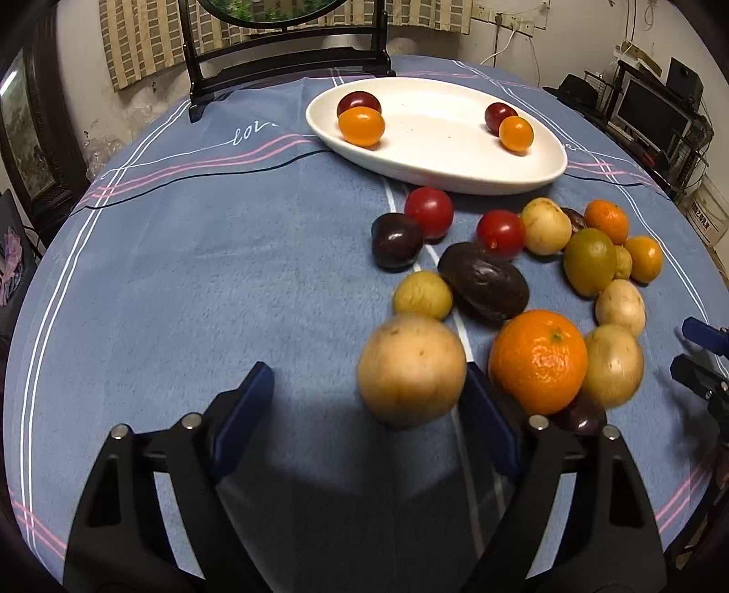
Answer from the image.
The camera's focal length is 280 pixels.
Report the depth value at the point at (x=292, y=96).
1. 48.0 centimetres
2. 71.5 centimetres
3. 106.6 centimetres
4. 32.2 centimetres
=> 4.
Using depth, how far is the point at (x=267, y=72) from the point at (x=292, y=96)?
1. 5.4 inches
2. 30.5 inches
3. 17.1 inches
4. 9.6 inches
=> 1.
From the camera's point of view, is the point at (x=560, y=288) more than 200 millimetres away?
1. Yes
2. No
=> 2.
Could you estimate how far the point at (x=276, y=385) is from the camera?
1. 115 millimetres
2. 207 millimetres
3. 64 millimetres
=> 1.
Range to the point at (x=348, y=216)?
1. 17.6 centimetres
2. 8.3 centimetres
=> 1.
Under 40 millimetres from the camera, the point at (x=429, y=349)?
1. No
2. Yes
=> 1.
